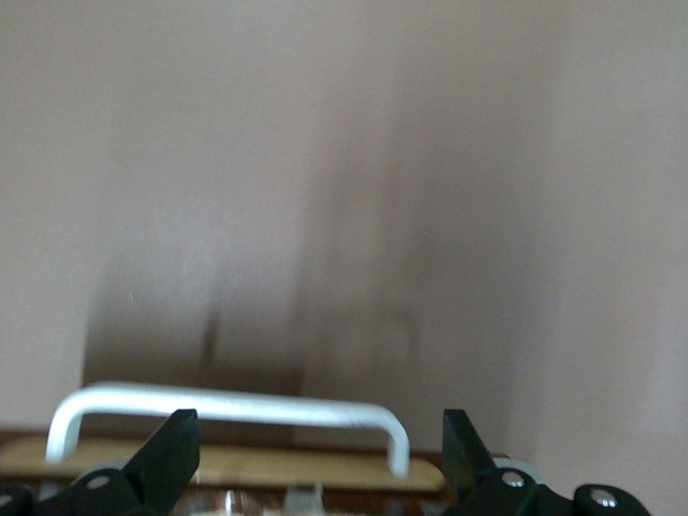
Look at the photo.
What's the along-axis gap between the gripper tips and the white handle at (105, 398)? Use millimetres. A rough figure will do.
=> 86
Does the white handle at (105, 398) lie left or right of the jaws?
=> left
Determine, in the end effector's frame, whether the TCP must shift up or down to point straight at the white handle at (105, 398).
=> down
